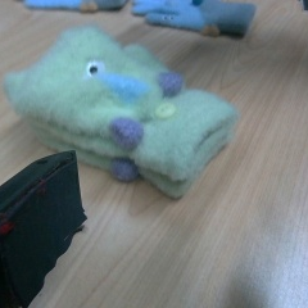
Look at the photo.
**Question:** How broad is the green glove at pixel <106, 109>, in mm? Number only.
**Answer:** 104

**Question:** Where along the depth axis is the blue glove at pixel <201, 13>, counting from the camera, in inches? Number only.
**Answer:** 11.3

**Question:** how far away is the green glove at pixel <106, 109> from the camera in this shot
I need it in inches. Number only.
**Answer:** 5.5

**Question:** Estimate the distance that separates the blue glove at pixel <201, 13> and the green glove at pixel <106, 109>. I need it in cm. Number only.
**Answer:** 20.1

